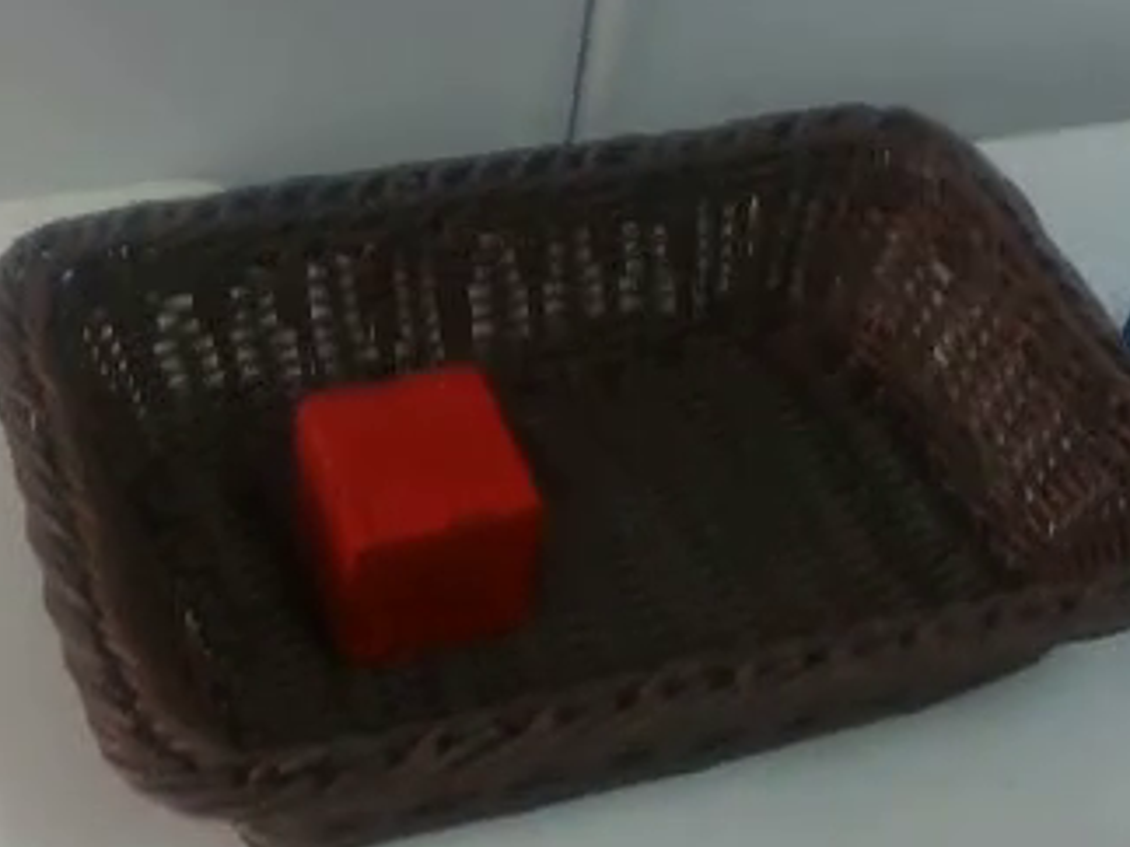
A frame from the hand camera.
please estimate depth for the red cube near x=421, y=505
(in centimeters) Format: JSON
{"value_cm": 51.7}
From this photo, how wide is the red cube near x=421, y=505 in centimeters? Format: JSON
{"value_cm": 5.6}
